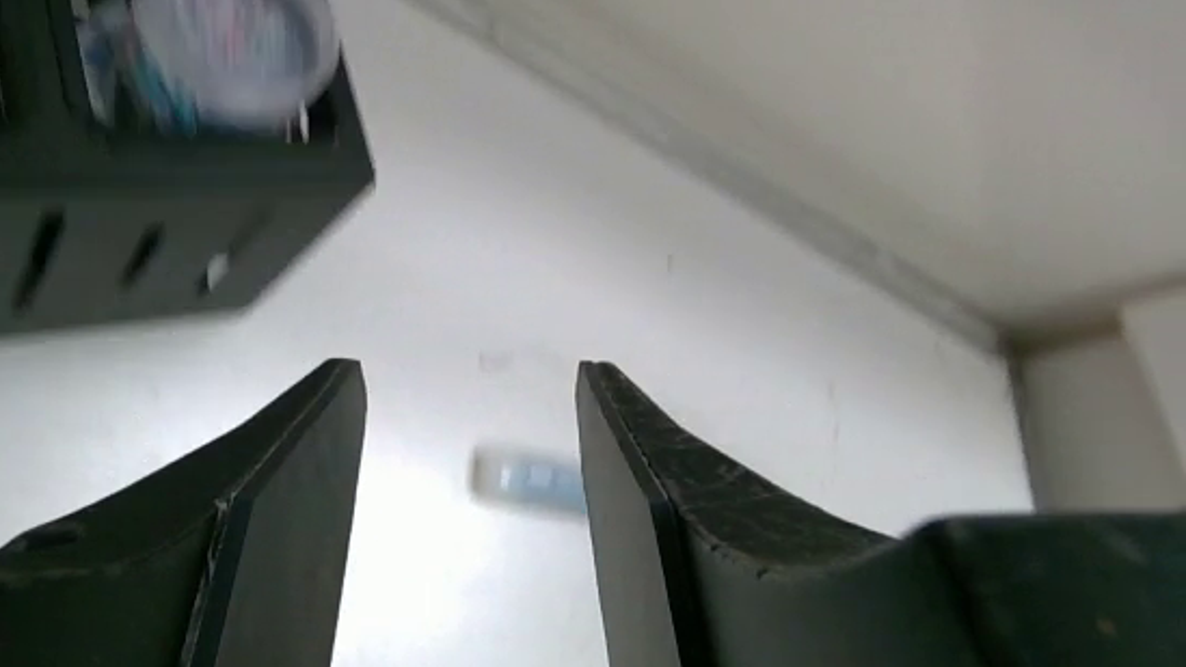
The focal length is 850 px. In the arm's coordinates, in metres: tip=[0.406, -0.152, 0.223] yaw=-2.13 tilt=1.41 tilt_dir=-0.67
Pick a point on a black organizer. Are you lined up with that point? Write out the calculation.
Black organizer: pixel (22, 216)
Going straight down, the gripper lands at: (147, 557)
Error right in the image ~ -0.071 m
Error up in the image ~ 0.065 m
Image right, in the arm's axes = (cos(yaw), sin(yaw)) = (cos(-2.13), sin(-2.13)) = (-0.531, -0.848)
Image up, in the arm's axes = (-sin(yaw), cos(yaw)) = (0.848, -0.531)
Move = error right * image right + error up * image up = -0.071 * (-0.531, -0.848) + 0.065 * (0.848, -0.531) = (0.093, 0.026) m
New position = tip + move = (0.406, -0.152) + (0.093, 0.026) = (0.499, -0.126) m
Length of the move = sqrt(0.093**2 + 0.026**2) = 0.097 m
Lined up (within 0.02 m)? 0.097 >= 0.02, so no
